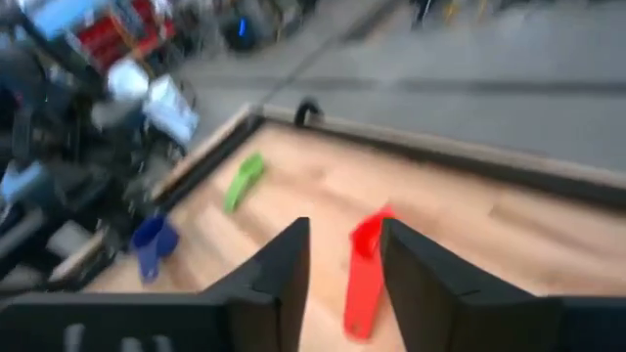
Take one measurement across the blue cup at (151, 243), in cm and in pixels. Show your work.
Real size: about 8.7 cm
Edges: (139, 264), (167, 220)
Apparent size = sqrt((167 - 139)^2 + (264 - 220)^2) = 52 px
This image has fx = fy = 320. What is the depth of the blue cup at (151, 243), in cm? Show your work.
Depth = focal length * real size / apparent size = 320 * 8.7 / 52 = 53.5 cm
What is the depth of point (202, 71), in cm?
522.3
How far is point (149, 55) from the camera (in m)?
4.566
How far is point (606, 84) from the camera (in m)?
1.638
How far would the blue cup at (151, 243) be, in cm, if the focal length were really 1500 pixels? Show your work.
Depth = focal length * real size / apparent size = 1500 * 8.7 / 52 = 251.0 cm
